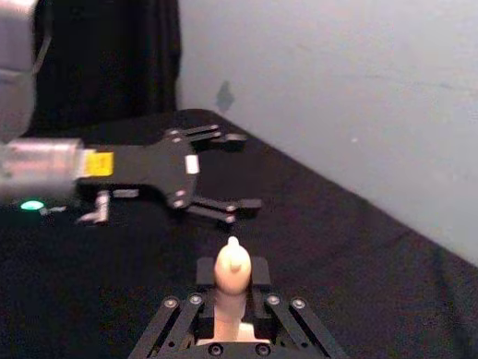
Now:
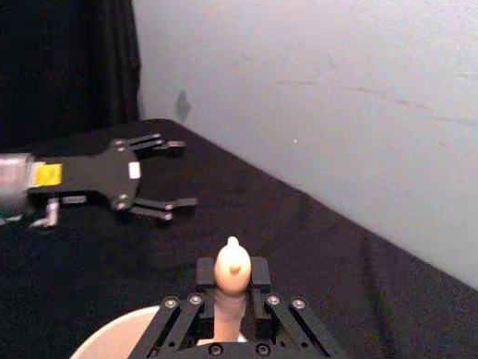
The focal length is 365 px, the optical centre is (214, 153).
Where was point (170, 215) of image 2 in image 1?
[232, 217]
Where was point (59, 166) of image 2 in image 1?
[111, 155]
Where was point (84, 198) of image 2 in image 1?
[136, 193]
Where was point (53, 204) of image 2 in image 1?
[104, 197]
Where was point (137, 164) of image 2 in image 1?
[194, 158]
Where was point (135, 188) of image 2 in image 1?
[193, 185]
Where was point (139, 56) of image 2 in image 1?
[181, 44]
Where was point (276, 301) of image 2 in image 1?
on the gripper
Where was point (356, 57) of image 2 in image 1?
[439, 49]
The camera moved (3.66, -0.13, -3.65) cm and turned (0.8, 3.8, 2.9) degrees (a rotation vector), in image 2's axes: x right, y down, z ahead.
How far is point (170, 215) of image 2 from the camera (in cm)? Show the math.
Match in image 1: (232, 217)
Lens distortion: small
Without the rotation = (232, 217) rotated by (-0.8, -3.8, -2.9) degrees = (211, 222)
Parallax in x = 211 − 170 = 41 px
Pixels from centre = 211 − 214 = -3 px
Depth = (focal length × move right − pixels from centre × move ahead) / parallax = (365 × 3.66 − (-3) × (-3.65)) / 41 = (1335.9 − 10.95) / 41 = 1324.95 / 41 = 32.3 cm
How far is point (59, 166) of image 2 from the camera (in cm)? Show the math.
Match in image 1: (111, 155)
Lens distortion: small
Without the rotation = (111, 155) rotated by (-0.8, -3.8, -2.9) degrees = (85, 166)
Parallax in x = 85 − 59 = 26 px
Pixels from centre = 85 − 214 = -129 px
Depth = (focal length × move right − pixels from centre × move ahead) / parallax = (365 × 3.66 − (-129) × (-3.65)) / 26 = (1335.9 − 470.85) / 26 = 865.05 / 26 = 33.3 cm
